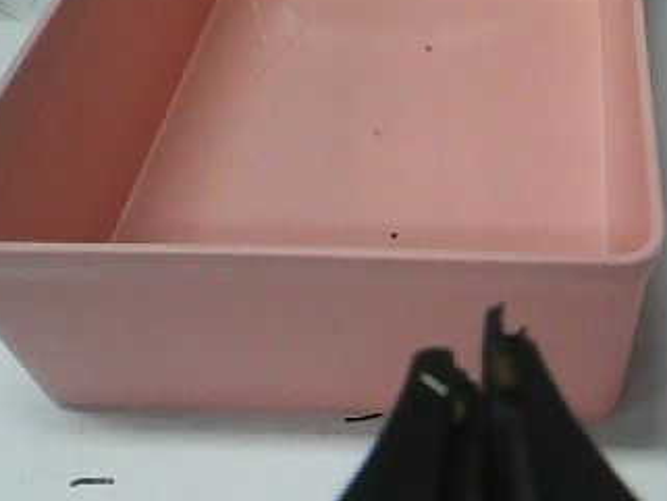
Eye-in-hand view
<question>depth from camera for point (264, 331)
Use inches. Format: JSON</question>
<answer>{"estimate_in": 13.8}</answer>
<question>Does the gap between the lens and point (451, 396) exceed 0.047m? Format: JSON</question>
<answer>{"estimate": true}</answer>
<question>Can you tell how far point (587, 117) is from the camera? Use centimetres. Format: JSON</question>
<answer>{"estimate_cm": 47.4}</answer>
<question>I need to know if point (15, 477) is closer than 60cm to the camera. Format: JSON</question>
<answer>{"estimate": true}</answer>
